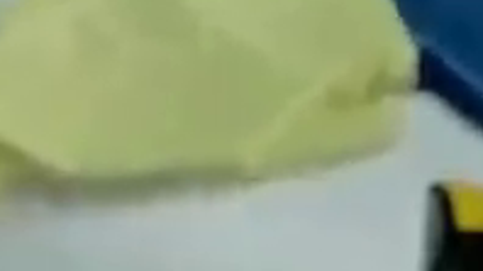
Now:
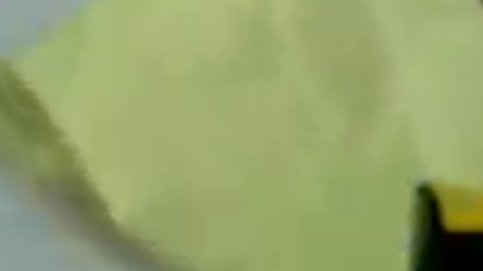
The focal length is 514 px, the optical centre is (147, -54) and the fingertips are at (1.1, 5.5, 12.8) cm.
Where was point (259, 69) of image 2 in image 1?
[103, 50]
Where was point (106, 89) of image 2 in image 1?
[10, 103]
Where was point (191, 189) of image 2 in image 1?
[102, 127]
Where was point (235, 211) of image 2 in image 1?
[135, 125]
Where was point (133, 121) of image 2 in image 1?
[39, 113]
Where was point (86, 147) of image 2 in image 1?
[21, 138]
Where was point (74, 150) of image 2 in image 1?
[13, 144]
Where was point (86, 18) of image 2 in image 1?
out of view
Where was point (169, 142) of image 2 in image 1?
[70, 115]
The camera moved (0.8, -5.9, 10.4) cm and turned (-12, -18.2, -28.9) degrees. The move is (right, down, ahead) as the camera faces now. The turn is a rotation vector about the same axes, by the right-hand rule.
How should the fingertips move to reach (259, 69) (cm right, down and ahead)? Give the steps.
In image 1: (103, 50)
Lens distortion: small
Corrected for the turn = (103, 50) rotated by (12, 18.2, 28.9) degrees = (243, -48)
Shift in y = -48 - 69 = -117 px
Pixels from centre = -48 - (-54) = 6 px
Depth = (focal length · move down - pixels from centre · move ahead) / shift = (514 · (-5.9) - 6 · 10.4) / (-117) = (-3032.6 - 62.4) / (-117) = -3095 / (-117) = 26.5 cm
Right of the camera ≈ 6.0 cm
Down from the camera ≈ 6.5 cm
From the fingertips = (right, down, depth) - fingertips = (6.0, 6.5, 26.5) - (1.1, 5.5, 12.8) = (4.9, 1.0, 13.7) cm
Between the fingers? no
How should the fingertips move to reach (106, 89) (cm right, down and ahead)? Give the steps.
In image 1: (10, 103)
Lens distortion: large, but it has little effect on this depth
Corrected for the turn = (10, 103) rotated by (12, 18.2, 28.9) degrees = (144, -50)
Shift in y = -50 - 89 = -139 px
Pixels from centre = -50 - (-54) = 4 px
Depth = (focal length · move down - pixels from centre · move ahead) / shift = (514 · (-5.9) - 4 · 10.4) / (-139) = (-3032.6 - 41.6) / (-139) = -3074.2 / (-139) = 22.1 cm
Right of the camera ≈ -1.8 cm
Down from the camera ≈ 6.3 cm
From the fingertips = (right, down, depth) - fingertips = (-1.8, 6.3, 22.1) - (1.1, 5.5, 12.8) = (-2.9, 0.8, 9.3) cm
Between the fingers? no
